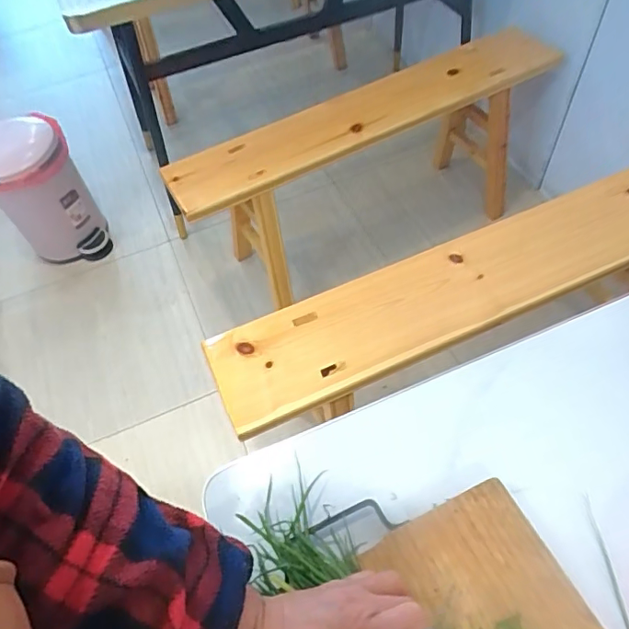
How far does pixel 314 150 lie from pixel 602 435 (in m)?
0.849

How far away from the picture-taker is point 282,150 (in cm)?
115.6

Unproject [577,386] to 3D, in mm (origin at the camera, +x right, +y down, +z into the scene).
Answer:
(267, 73, 525)

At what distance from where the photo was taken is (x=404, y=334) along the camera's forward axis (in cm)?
89.5

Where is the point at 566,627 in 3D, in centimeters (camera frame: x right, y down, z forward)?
(19.1, 23.8, 39.3)

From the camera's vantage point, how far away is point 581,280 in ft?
3.138

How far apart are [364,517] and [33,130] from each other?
52.12 inches

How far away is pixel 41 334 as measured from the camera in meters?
1.447

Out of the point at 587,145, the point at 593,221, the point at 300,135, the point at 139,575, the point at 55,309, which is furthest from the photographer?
the point at 587,145

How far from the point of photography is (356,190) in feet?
5.446

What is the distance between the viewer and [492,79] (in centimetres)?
139.4

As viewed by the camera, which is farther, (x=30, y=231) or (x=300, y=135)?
(x=30, y=231)

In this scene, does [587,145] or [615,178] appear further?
[587,145]

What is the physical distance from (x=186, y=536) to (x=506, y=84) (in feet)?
4.598

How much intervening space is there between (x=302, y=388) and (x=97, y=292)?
90.1cm

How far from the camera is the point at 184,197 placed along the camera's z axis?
1.116 meters

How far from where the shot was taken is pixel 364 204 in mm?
1642

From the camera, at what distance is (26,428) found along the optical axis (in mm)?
308

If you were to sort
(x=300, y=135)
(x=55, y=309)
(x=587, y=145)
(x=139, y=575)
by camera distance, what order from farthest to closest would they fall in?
(x=587, y=145) > (x=55, y=309) > (x=300, y=135) > (x=139, y=575)

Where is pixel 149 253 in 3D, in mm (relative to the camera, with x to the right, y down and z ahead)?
(-488, -181, 1529)

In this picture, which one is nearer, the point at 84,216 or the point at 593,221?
the point at 593,221

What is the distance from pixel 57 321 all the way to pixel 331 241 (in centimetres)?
83.2

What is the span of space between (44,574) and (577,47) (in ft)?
5.861
